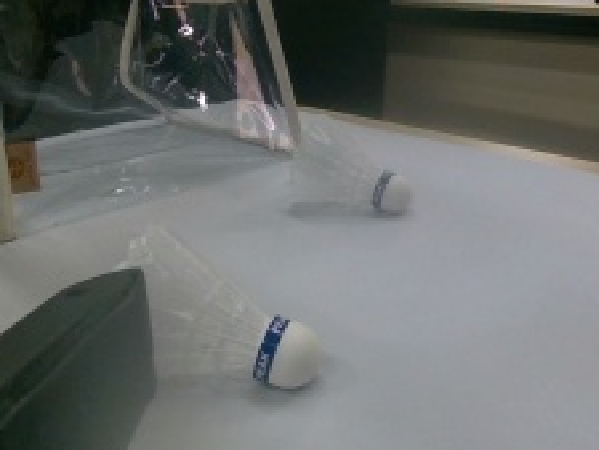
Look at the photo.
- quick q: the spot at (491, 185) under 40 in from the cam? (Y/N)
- Y
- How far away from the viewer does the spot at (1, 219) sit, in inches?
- Close to 14.4 in.
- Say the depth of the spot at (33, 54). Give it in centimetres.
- It's roughly 37.6 cm from the lens.
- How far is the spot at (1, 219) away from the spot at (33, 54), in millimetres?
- Around 102 mm, point to point.
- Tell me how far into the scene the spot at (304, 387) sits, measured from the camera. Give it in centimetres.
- Estimated at 22.6 cm.
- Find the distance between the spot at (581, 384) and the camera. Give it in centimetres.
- About 21.2 cm.
